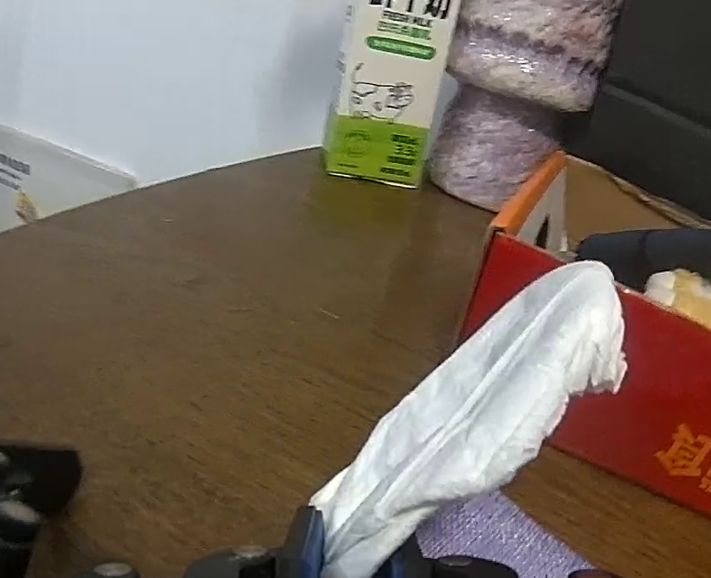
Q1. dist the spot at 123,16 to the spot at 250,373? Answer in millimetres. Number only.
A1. 745

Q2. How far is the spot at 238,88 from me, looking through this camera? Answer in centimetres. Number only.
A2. 72.5

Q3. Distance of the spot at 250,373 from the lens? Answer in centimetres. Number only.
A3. 23.6

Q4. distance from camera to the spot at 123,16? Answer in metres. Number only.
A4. 0.784

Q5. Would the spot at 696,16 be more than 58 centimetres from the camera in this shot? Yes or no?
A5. no

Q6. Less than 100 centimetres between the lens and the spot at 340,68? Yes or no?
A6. yes

